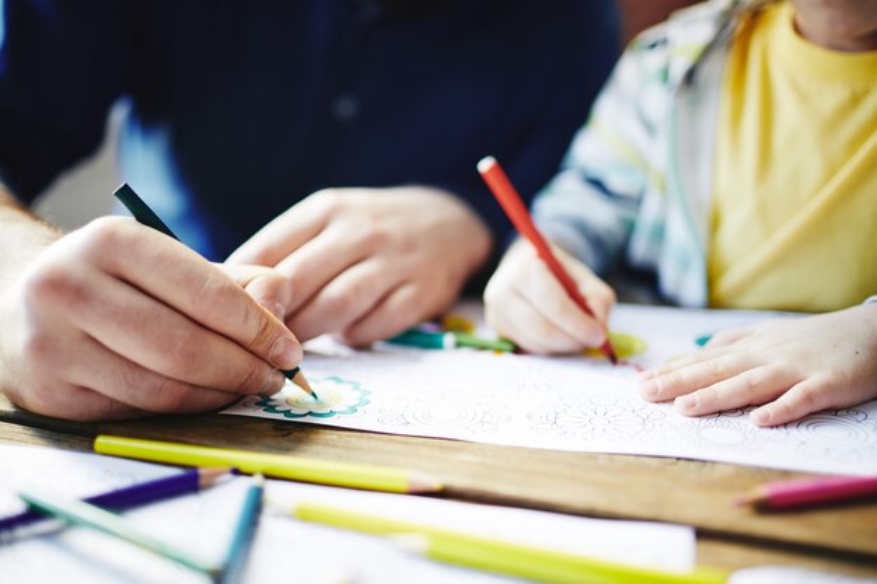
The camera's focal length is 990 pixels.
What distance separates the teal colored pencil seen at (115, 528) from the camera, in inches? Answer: Approximately 15.7in.
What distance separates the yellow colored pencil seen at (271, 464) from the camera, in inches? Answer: Approximately 17.5in.
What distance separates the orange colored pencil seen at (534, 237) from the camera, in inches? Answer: Approximately 22.6in.
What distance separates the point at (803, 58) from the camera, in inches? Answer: Approximately 25.5in.
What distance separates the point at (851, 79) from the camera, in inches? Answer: Approximately 24.7in.
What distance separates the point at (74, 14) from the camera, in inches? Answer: Approximately 28.3in.
